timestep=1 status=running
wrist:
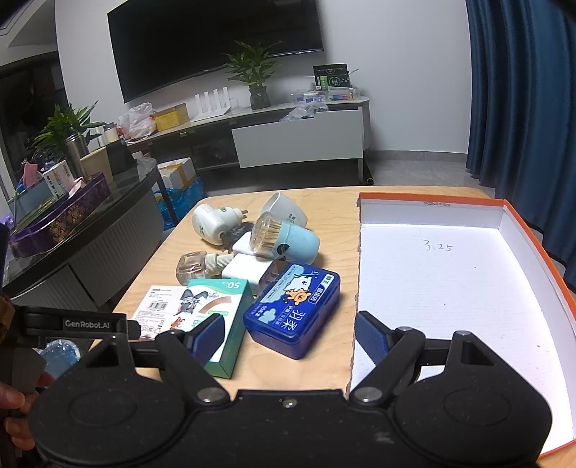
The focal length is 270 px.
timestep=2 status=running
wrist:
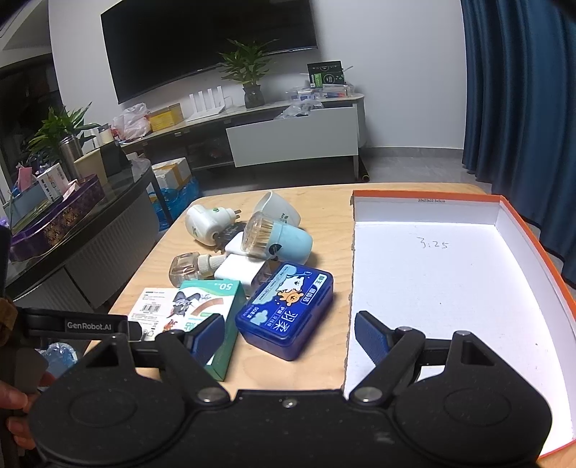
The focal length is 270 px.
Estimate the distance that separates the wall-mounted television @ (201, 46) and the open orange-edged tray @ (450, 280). Approximately 66.3 inches.
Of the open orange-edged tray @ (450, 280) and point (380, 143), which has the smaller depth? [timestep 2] The open orange-edged tray @ (450, 280).
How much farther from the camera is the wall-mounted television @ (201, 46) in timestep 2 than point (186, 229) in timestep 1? 28.3 inches.
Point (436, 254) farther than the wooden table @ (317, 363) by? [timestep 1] Approximately 3.1 inches.
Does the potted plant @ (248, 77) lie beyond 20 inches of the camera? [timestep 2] Yes.
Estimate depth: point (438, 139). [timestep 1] Approximately 56.9 inches.
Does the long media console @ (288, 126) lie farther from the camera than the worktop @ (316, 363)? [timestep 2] Yes.
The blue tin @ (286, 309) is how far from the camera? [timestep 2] Approximately 8.9 inches.
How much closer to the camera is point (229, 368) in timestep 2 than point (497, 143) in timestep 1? 31.6 inches.
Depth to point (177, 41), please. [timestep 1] Approximately 45.4 inches.
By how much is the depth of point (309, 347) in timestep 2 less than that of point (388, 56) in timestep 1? 37.2 inches.
